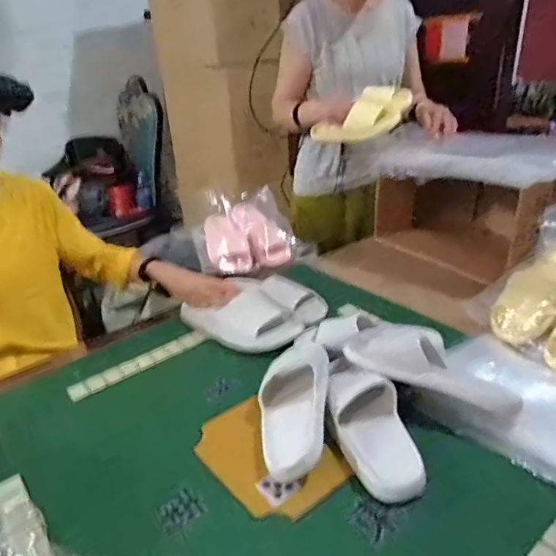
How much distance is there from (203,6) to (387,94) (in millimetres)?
1052

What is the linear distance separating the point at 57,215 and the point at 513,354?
94.3 cm

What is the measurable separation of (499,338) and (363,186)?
23.93 inches

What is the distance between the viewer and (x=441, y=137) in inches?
49.31

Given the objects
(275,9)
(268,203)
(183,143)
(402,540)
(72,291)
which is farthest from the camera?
(183,143)

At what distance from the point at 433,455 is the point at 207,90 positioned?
1831 millimetres

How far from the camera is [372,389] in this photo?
2.278 ft

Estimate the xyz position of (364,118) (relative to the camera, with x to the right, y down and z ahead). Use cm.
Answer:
(22.5, -41.5, 125.6)

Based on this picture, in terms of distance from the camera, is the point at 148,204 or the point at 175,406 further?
the point at 148,204

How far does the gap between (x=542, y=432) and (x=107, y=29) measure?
2526 mm

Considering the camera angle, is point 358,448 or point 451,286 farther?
point 451,286

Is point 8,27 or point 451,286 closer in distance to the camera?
point 451,286

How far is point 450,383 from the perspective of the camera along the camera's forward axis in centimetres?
72.6

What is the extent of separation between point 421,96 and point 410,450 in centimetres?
103.9

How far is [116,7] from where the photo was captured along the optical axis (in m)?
2.377

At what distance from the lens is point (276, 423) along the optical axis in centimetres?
68.2

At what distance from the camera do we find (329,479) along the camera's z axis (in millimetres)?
628

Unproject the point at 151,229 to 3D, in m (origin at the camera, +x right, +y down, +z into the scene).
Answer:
(-0.657, -0.253, 2.514)

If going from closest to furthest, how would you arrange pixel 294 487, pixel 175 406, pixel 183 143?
1. pixel 294 487
2. pixel 175 406
3. pixel 183 143

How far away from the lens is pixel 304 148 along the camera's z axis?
58.57 inches

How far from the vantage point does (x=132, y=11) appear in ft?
7.863

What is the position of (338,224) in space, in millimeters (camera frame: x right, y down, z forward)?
(184, -162, 1473)

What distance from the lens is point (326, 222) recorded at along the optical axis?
4.880 feet
